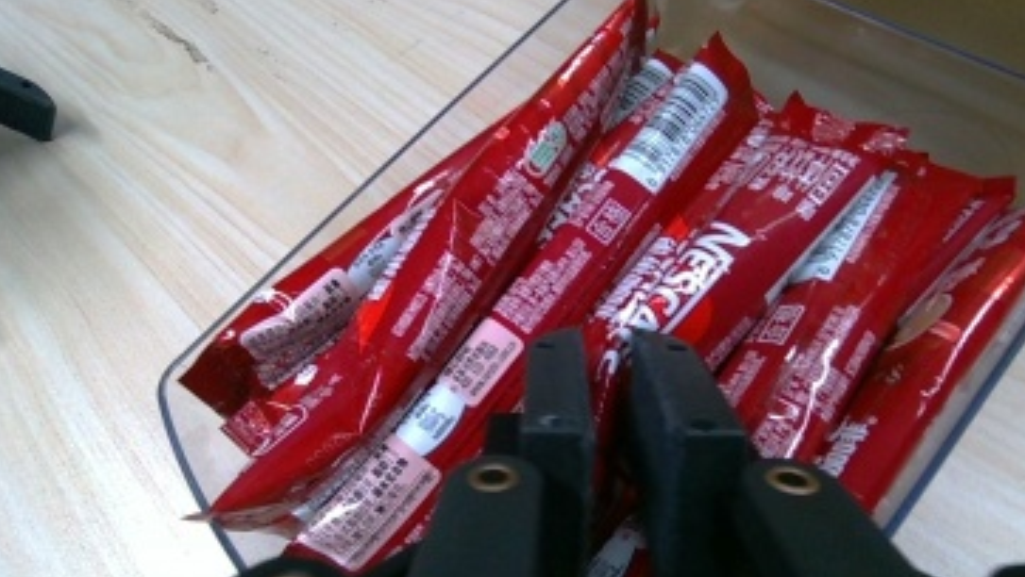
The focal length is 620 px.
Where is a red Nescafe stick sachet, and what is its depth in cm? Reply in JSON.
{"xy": [949, 326], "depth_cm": 10.4}
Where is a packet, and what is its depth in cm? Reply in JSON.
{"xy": [658, 165], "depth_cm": 13.6}
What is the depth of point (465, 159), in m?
0.144
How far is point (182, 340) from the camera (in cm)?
20.3
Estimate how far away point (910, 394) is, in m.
0.101
